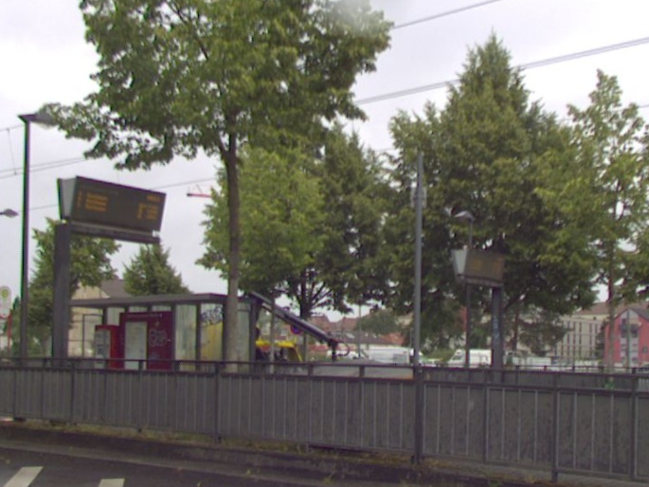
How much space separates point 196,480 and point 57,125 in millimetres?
5156

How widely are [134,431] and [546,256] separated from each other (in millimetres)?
22658

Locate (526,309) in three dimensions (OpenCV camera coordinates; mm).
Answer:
(8226, 2625, 38454)

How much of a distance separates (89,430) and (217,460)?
8.80ft

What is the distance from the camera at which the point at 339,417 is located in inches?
381

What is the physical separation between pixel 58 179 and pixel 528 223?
21967mm

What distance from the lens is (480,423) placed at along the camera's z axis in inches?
338

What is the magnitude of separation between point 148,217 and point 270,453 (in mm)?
5478

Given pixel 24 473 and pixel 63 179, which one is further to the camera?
pixel 63 179

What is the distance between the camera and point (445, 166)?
34.0 m

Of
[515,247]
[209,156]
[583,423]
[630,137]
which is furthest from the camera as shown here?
[515,247]

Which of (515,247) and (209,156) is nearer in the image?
(209,156)

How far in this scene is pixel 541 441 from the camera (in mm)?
8171

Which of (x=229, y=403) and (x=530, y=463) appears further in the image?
(x=229, y=403)

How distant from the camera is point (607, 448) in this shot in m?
7.78

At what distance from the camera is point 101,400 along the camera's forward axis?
12.3 metres

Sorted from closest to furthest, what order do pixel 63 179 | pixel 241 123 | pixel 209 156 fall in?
pixel 241 123
pixel 209 156
pixel 63 179

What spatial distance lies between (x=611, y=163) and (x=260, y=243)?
9957mm

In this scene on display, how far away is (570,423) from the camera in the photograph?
798 centimetres

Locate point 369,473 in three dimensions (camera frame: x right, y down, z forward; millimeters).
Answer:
(440, 2181, 9080)

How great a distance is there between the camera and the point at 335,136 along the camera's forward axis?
40.7 ft

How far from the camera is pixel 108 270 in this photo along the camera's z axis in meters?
32.8

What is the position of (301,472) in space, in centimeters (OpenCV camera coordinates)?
(-23, 231, 968)
